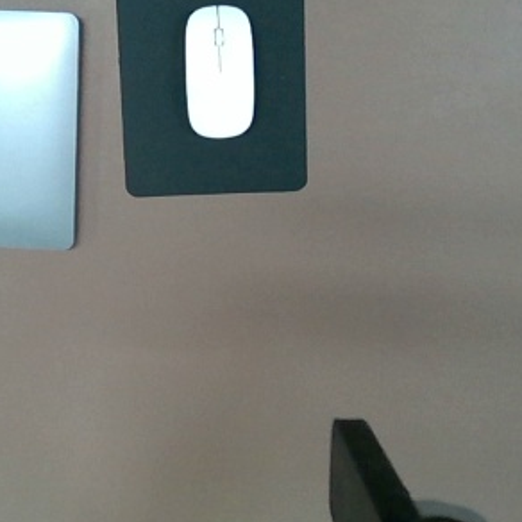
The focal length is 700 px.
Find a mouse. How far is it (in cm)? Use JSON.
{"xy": [218, 33], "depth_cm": 59.2}
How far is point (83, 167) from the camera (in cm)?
63.1
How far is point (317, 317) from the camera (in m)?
0.648
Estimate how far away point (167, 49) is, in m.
0.613
